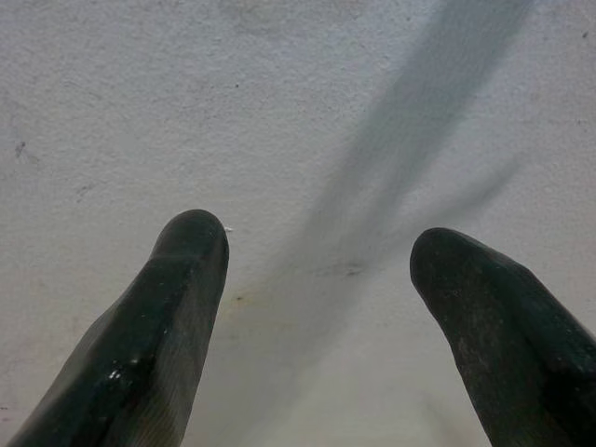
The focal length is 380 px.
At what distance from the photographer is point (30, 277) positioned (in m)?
0.233

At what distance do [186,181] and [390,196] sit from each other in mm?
118

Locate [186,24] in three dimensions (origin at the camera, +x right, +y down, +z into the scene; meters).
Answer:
(-0.048, -0.084, 0.159)

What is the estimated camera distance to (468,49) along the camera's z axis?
180 mm

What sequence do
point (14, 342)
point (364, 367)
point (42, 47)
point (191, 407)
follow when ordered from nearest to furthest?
1. point (191, 407)
2. point (42, 47)
3. point (14, 342)
4. point (364, 367)

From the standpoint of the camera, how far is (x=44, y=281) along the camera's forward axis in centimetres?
23.5

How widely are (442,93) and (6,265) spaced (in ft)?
0.873

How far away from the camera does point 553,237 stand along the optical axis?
262 millimetres

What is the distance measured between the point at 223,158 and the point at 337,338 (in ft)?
0.595

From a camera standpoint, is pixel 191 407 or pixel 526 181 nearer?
pixel 191 407

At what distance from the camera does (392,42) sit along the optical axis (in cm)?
17.4

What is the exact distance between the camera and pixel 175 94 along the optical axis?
6.93 inches

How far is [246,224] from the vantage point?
0.744 feet

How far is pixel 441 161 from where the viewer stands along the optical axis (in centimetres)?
21.6

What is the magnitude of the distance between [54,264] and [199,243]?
193 millimetres

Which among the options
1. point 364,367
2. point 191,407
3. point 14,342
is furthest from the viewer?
point 364,367

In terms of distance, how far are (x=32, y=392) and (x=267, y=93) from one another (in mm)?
306

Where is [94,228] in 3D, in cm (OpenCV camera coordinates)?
(-11.8, 0.4, 21.6)

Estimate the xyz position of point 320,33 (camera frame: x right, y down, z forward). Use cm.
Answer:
(0.9, -8.4, 16.8)

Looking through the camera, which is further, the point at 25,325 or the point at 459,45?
the point at 25,325

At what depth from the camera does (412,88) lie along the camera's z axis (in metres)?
0.188

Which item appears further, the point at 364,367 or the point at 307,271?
the point at 364,367

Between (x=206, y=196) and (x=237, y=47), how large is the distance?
80 mm
